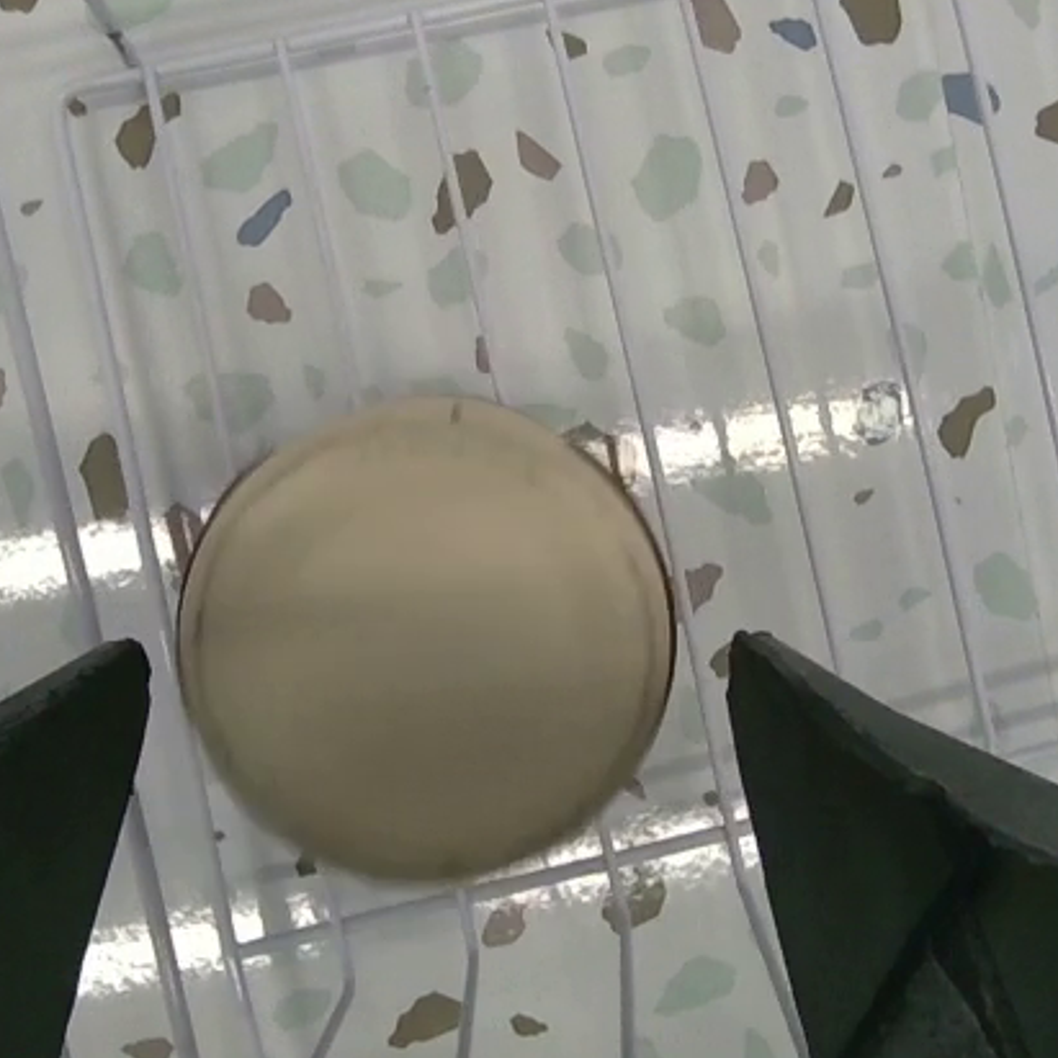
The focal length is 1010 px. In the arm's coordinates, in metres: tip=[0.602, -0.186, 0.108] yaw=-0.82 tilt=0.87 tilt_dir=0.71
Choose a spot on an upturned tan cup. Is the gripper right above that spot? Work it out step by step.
Upturned tan cup: at (431, 673)
Spot straight below the gripper: (439, 650)
Offset right in the image ≈ -0.001 m
Offset up in the image ≈ 0.000 m
Image right, in the arm's axes = (cos(yaw), sin(yaw)) = (cos(-0.82), sin(-0.82)) = (0.682, -0.731)
Image up, in the arm's axes = (-sin(yaw), cos(yaw)) = (0.731, 0.682)
Move = offset right * image right + offset up * image up = -0.001 * (0.682, -0.731) + 0.000 * (0.731, 0.682) = (-0.001, 0.001) m
Goal = tip + move = (0.602, -0.186) + (-0.001, 0.001) = (0.601, -0.185) m
Distance to move = sqrt((-0.001)^2 + 0.001^2) = 0.001 m
Lined up (within 0.02 m)? 0.001 < 0.02, so yes
